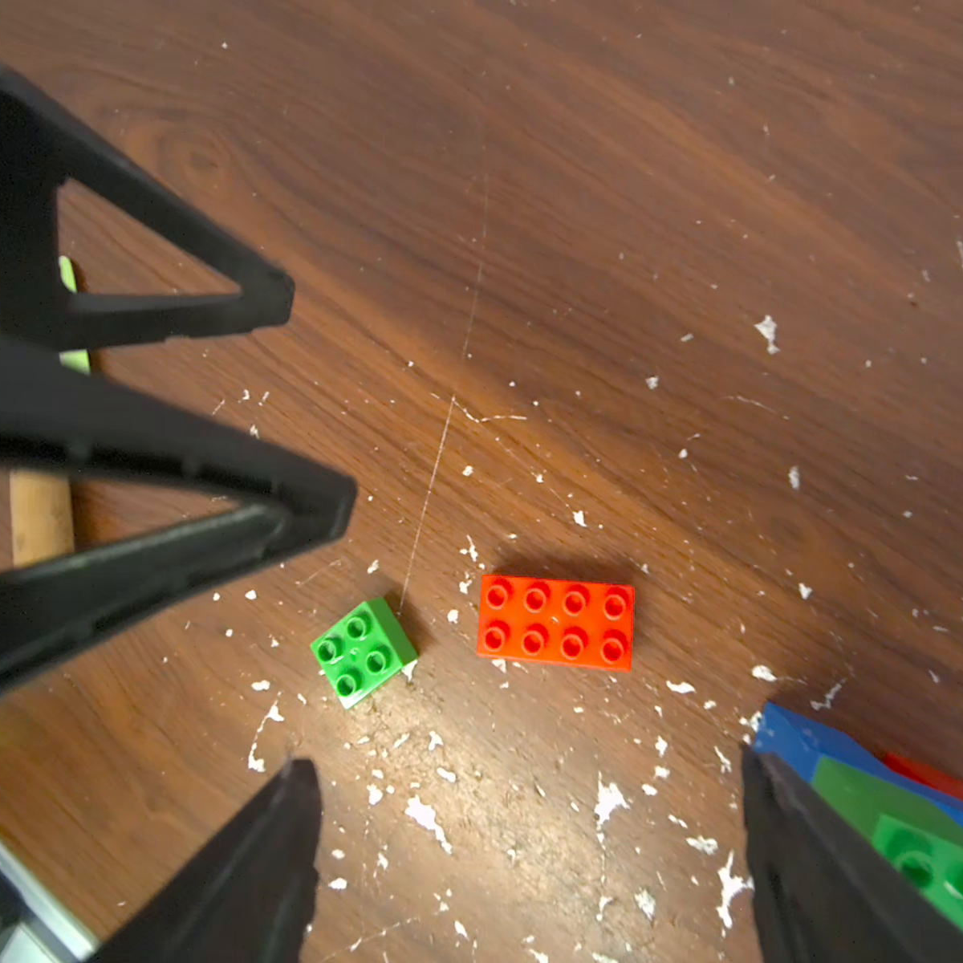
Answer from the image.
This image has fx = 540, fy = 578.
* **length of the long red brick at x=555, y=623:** 6.3 centimetres
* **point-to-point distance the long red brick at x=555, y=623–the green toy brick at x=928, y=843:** 12.7 centimetres
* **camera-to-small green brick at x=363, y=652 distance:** 23.3 centimetres
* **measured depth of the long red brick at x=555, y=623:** 22.2 centimetres
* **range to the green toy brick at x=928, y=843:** 12.6 centimetres
